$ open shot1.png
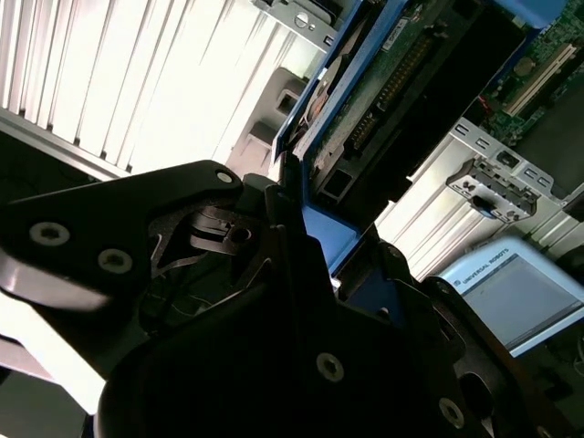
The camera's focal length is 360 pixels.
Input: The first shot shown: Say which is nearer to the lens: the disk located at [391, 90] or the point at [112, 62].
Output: The disk located at [391, 90]
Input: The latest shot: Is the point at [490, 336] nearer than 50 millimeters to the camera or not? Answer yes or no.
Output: No
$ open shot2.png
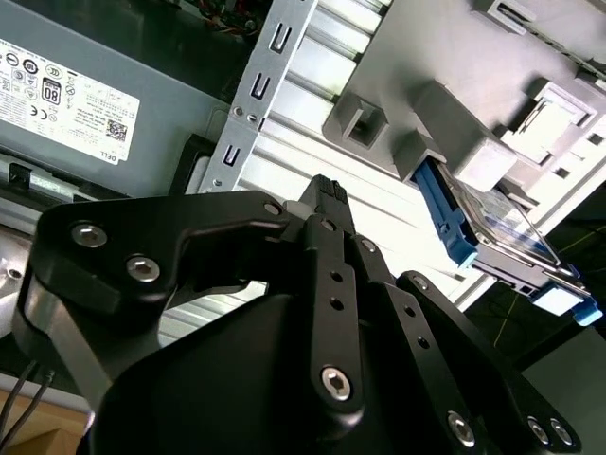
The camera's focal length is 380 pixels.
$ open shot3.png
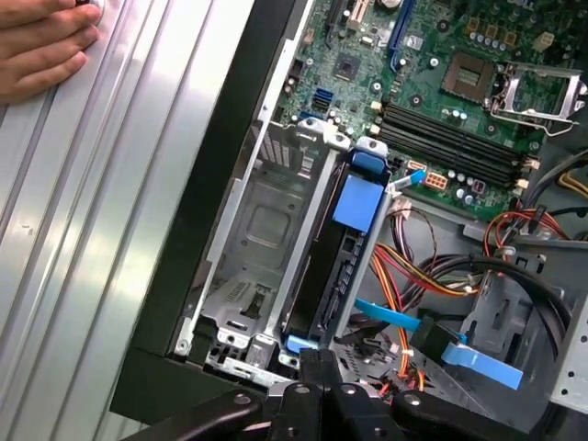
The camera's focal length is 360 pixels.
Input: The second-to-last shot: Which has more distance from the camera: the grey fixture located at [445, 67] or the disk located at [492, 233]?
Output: The grey fixture
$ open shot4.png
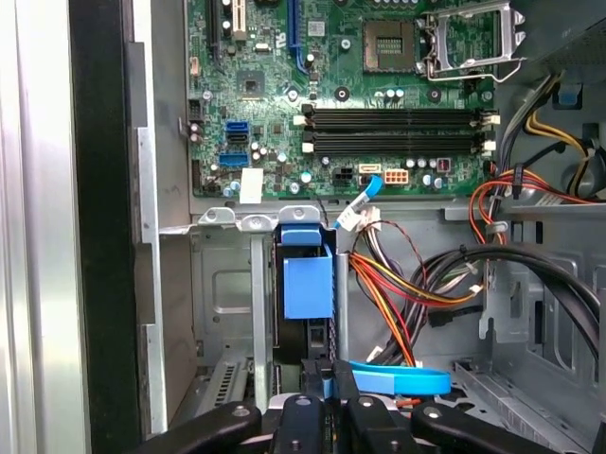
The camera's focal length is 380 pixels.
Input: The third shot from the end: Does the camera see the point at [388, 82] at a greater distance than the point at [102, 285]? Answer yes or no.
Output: Yes
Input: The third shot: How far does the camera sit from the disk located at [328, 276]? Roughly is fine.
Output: 202 millimeters
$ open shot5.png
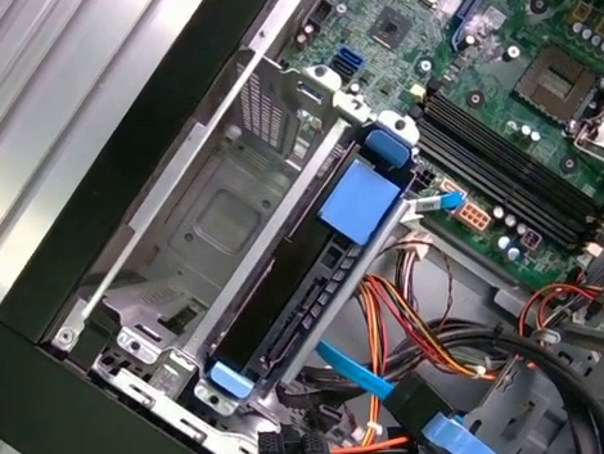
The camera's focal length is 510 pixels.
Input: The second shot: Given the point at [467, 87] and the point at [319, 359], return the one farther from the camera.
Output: The point at [467, 87]
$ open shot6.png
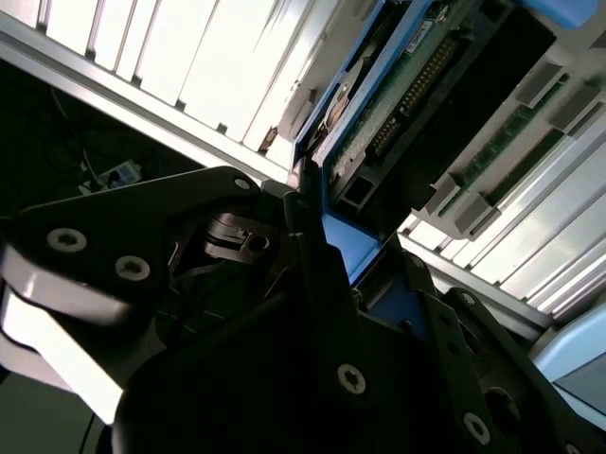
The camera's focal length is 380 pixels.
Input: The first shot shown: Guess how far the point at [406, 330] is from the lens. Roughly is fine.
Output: 90 millimeters
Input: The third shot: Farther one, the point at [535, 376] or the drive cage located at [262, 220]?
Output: The drive cage located at [262, 220]
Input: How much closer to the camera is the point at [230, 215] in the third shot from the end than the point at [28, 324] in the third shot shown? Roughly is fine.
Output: 201 millimeters
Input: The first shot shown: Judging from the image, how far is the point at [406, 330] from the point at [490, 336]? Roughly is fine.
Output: 37 millimeters
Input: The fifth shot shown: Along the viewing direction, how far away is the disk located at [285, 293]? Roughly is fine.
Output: 195 millimeters
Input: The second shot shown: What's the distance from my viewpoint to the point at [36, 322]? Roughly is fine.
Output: 76 millimeters
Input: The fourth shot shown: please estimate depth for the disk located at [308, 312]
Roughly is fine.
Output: 160 millimeters
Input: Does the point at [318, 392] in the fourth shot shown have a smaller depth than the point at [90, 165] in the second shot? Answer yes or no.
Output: Yes
